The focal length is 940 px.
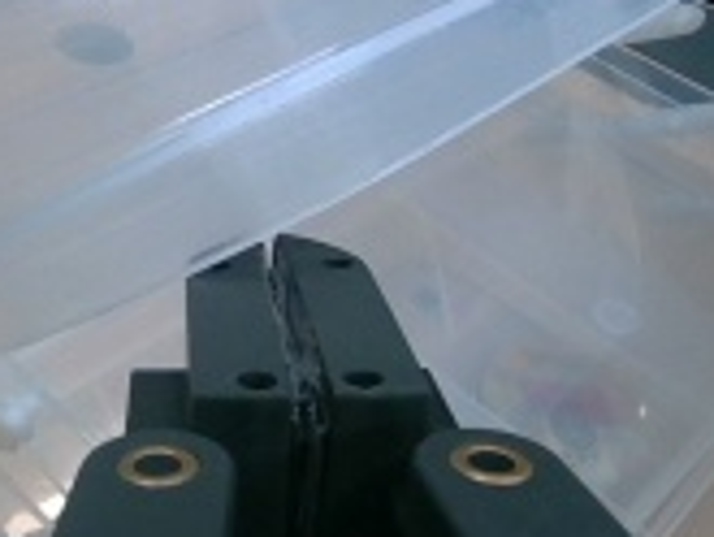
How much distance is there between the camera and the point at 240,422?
83 mm

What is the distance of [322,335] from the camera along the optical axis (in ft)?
0.314

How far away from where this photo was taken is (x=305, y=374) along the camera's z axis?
93 mm

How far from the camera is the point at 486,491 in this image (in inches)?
2.92

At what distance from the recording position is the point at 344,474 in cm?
8.6

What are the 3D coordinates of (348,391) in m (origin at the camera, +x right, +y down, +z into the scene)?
(-0.001, 0.011, 0.085)

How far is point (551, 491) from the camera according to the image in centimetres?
7.5

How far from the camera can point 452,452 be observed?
0.080 m

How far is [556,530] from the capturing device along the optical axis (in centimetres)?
7.0

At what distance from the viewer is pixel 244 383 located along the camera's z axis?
87mm
